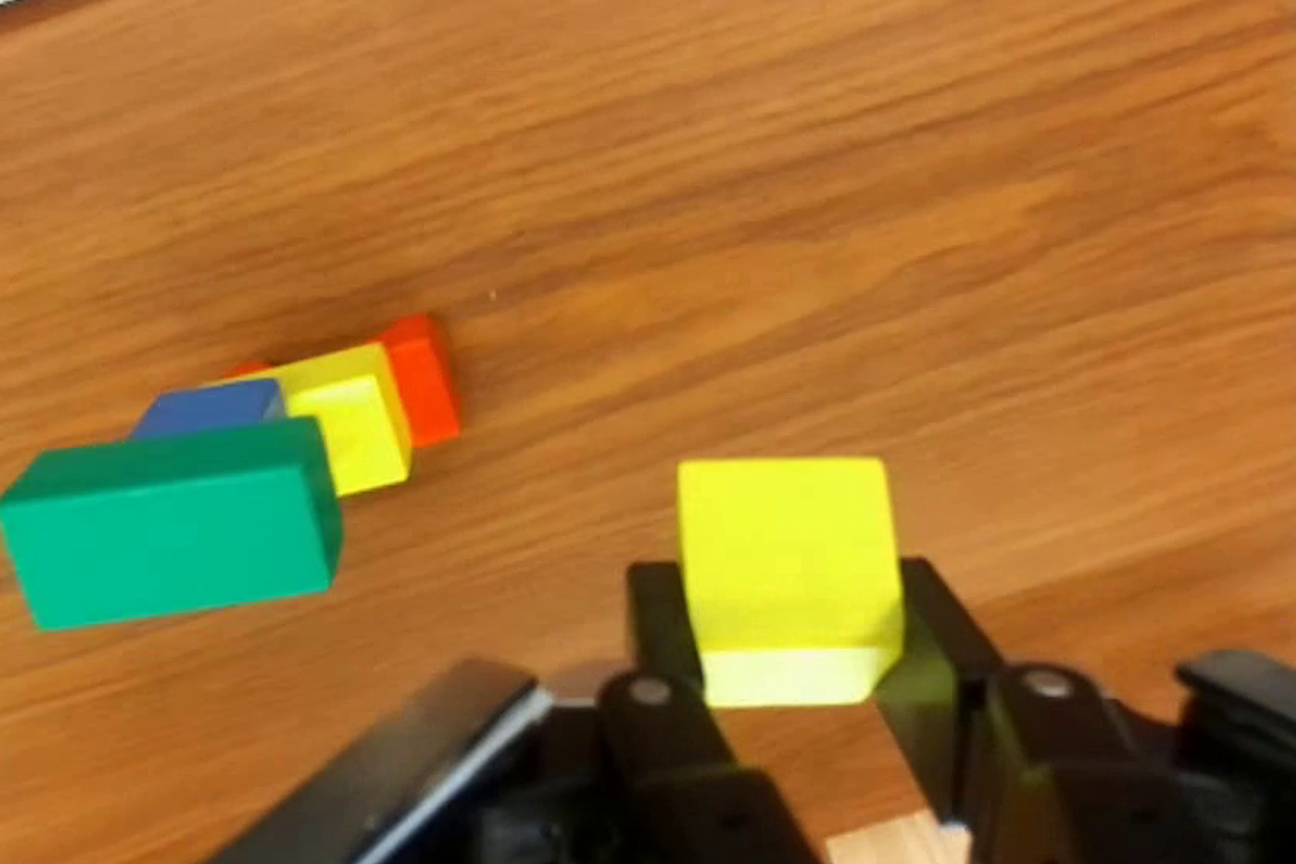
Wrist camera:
Input: Measure the yellow block at (x=784, y=520) to the green block at (x=178, y=523), straight line. Use m. Digits only.
Output: 0.125
Input: Which is further off, the yellow block at (x=784, y=520) or the blue block at (x=247, y=402)?
Output: blue block
Input: would the yellow block at (x=784, y=520) be more than 0.05 m across
Output: No.
Input: Camera-to-green block at (x=178, y=523) range? Use m. Digits only.
Output: 0.224
